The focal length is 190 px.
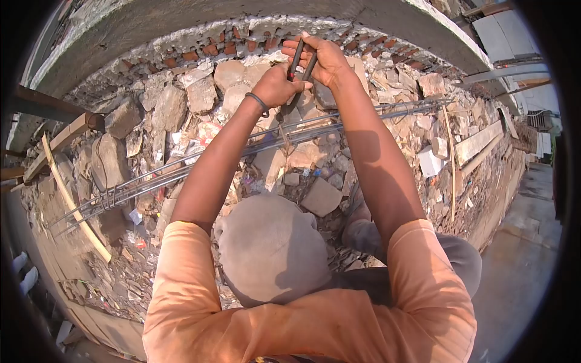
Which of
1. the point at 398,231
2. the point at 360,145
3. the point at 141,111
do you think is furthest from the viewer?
the point at 141,111

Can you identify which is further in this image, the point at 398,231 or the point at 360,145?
the point at 360,145

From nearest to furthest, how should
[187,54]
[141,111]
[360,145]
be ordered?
[360,145], [187,54], [141,111]

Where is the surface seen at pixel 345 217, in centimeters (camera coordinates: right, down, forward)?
(21.3, 13.7, 61.2)

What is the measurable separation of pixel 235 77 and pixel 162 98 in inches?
9.66

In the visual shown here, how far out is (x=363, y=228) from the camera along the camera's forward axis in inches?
17.90

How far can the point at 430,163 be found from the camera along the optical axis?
1.878 ft

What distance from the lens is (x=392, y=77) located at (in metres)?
0.568

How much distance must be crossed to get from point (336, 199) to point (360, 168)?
30.2cm

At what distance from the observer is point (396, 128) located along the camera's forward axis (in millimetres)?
598

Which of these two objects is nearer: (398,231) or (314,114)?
(398,231)

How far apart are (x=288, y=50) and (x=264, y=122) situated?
23.7 cm

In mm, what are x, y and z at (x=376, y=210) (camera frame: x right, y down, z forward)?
(146, 51, 266)

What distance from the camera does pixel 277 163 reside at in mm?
546

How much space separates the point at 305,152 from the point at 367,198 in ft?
1.020

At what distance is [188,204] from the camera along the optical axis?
25.4cm

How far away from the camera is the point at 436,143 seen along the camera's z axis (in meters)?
0.535

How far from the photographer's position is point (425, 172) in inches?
24.44

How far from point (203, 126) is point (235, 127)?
306 millimetres

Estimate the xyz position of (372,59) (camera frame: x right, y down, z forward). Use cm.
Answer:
(33.7, -45.0, 54.2)

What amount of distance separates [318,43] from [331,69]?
0.186ft

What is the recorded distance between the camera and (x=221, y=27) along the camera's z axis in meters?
0.320

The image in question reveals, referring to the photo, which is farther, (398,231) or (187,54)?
(187,54)
